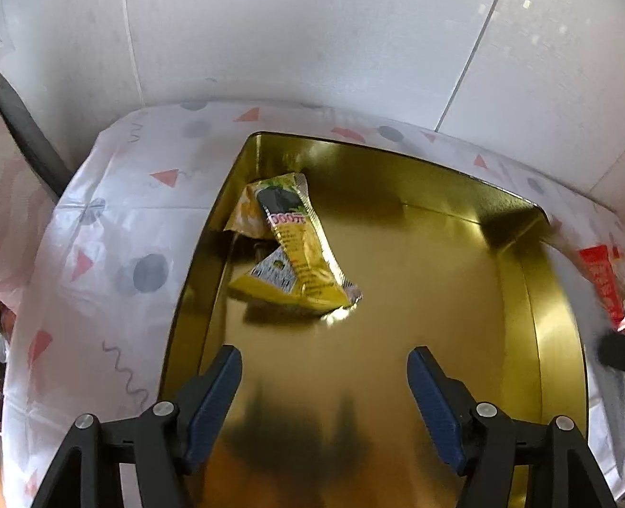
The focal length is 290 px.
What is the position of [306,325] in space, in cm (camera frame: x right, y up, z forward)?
(-0.4, -4.7, 19.0)

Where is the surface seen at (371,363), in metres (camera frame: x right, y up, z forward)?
(0.039, -0.072, 0.182)

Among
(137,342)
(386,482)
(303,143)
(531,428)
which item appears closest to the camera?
(531,428)

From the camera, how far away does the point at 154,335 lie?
0.570ft

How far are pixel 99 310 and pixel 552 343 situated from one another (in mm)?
372

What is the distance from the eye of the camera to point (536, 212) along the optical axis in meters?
0.22

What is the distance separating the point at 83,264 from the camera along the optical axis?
0.623 feet

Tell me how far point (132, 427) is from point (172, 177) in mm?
233

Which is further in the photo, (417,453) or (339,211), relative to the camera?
(339,211)

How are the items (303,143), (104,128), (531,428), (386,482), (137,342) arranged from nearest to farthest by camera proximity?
1. (531,428)
2. (386,482)
3. (137,342)
4. (303,143)
5. (104,128)

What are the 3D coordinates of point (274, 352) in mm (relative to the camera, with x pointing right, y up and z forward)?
(-24, -62, 179)

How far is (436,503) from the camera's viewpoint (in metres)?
0.13

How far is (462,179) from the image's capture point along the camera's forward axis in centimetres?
22.2

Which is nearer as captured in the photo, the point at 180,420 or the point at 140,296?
the point at 180,420

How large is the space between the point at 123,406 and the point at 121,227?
0.476 ft

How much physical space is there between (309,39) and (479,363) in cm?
35.4

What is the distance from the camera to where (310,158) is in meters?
0.23

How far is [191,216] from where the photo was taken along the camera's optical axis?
0.23 metres

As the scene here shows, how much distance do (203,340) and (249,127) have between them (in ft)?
0.75

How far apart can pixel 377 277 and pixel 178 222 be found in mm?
165

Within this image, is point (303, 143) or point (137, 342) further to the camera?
point (303, 143)

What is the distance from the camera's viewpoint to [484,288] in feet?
0.74

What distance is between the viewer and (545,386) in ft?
0.57
